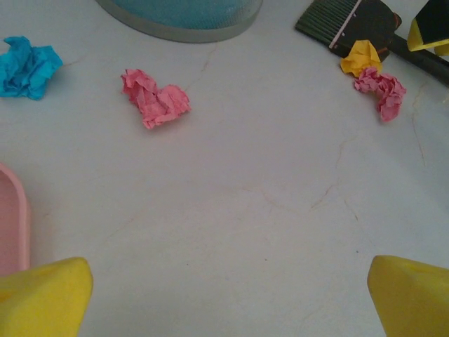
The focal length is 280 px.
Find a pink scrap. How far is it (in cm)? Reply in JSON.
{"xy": [155, 98], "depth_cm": 22.9}
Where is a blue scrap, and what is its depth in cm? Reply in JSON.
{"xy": [27, 64], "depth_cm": 21.9}
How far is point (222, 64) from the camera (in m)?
0.298
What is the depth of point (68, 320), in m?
0.084
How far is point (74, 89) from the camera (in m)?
0.242
